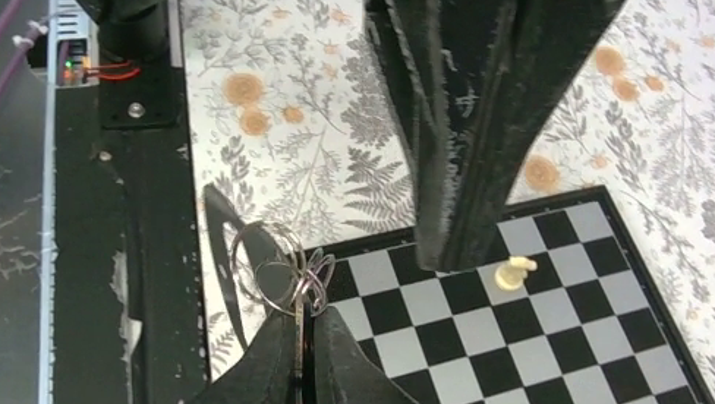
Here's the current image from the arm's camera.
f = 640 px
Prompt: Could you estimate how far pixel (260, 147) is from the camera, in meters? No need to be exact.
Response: 0.60 meters

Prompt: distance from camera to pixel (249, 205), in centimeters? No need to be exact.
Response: 57 centimeters

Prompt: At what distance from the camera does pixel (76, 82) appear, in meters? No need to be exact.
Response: 0.59 meters

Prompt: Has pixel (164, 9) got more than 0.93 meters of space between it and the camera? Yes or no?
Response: No

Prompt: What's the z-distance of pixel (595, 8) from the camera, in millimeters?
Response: 135 millimeters

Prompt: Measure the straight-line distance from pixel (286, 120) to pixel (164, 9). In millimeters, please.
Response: 154 millimeters

